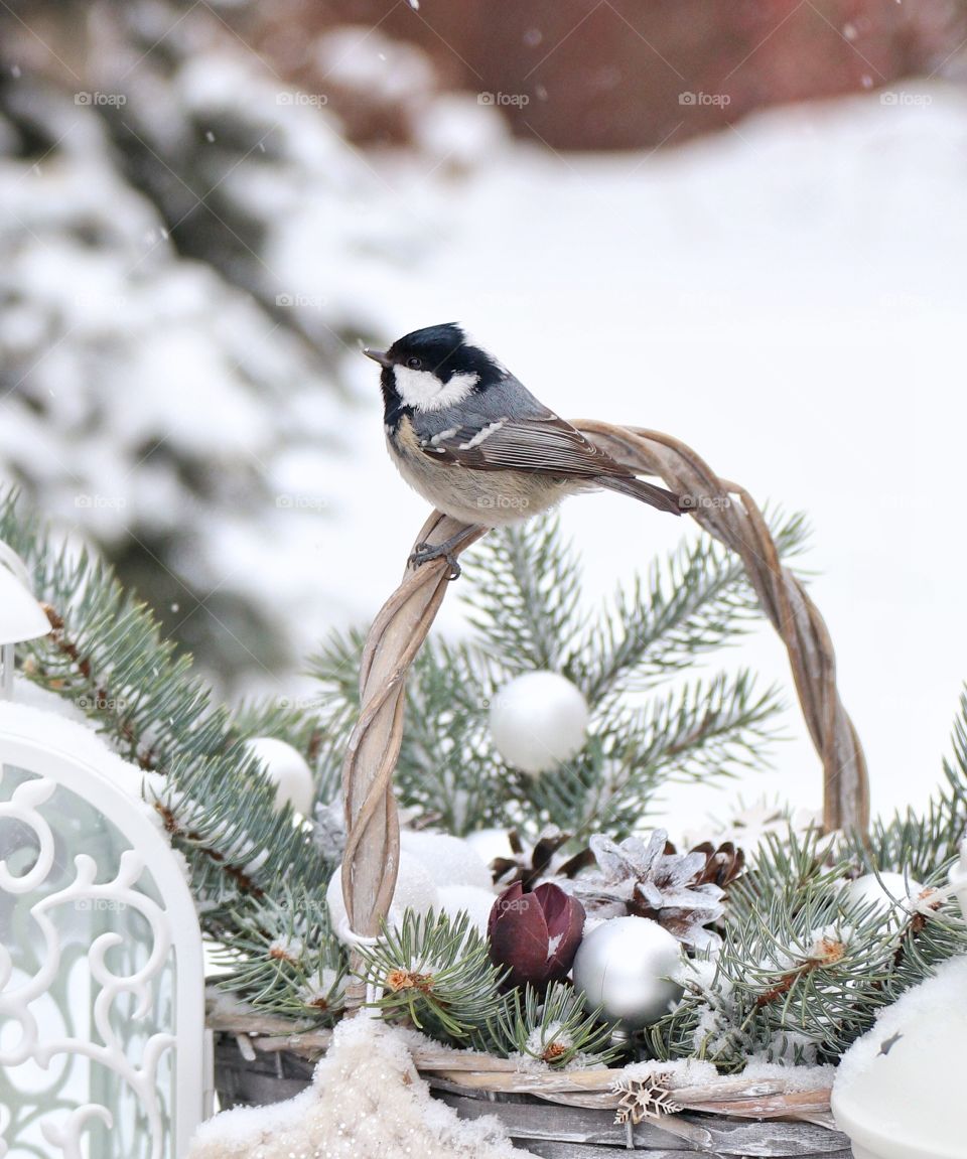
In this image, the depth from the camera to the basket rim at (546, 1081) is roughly 488 millimetres.
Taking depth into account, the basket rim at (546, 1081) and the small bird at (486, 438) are 203 millimetres apart.
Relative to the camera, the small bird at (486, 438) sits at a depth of 547 millimetres.
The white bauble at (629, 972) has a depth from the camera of 510 millimetres.
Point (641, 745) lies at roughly 716 millimetres from the camera.
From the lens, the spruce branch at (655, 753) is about 711 millimetres away.
